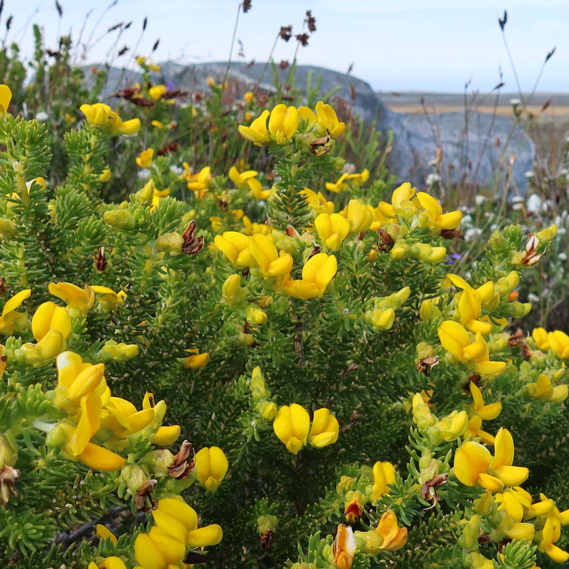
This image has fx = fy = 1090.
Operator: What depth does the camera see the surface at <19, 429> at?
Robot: 833 mm.
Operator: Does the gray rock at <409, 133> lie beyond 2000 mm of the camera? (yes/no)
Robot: Yes.
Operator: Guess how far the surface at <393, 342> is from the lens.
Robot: 1054 mm.
